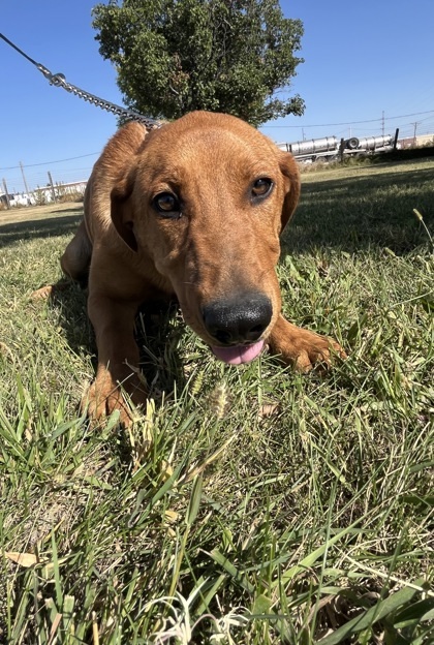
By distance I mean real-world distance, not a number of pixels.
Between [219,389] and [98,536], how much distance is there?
0.49 meters

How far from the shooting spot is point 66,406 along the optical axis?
5.35ft

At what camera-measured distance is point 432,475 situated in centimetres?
114

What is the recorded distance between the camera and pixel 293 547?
1011 mm

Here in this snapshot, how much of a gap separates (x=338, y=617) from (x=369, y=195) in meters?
6.54

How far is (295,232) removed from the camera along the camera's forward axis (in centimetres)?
425

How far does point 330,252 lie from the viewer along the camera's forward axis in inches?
122

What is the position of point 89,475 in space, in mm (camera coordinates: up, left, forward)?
(-446, 371, 1267)

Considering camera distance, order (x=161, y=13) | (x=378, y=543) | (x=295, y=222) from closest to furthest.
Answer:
(x=378, y=543)
(x=295, y=222)
(x=161, y=13)

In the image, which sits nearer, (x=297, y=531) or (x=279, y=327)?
(x=297, y=531)

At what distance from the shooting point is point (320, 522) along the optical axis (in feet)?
3.54

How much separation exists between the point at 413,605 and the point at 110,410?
3.73 ft

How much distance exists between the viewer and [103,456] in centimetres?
139

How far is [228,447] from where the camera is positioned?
1360mm

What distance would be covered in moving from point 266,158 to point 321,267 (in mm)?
1013

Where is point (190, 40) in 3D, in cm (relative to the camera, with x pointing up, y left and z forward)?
(1300, 122, 2012)

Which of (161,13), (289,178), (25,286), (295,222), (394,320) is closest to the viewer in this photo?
(394,320)

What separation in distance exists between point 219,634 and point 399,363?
3.72 feet

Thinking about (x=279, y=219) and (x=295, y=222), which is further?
(x=295, y=222)

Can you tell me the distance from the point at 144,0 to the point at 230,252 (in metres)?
24.2

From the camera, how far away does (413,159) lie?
77.0ft

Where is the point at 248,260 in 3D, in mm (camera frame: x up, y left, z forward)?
(222, -114, 1573)

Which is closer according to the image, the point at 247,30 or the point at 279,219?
the point at 279,219
